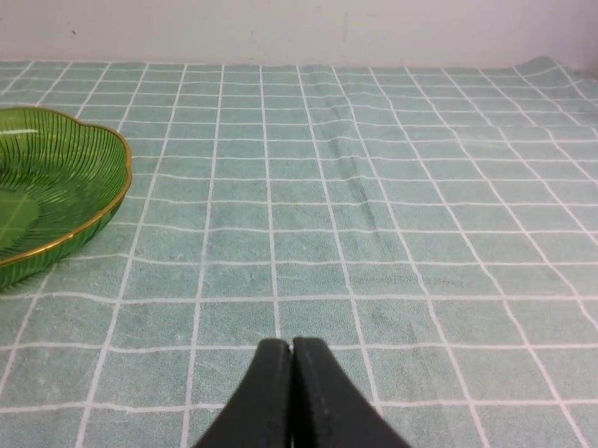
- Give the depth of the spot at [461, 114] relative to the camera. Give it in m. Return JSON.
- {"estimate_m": 0.626}
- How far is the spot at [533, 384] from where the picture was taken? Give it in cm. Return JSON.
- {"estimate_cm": 30.6}
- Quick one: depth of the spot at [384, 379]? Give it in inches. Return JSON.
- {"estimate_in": 11.9}
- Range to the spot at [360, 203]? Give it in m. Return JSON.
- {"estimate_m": 0.455}
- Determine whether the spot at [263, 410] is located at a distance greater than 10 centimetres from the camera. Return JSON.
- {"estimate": false}
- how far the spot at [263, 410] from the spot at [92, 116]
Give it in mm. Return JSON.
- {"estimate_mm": 551}
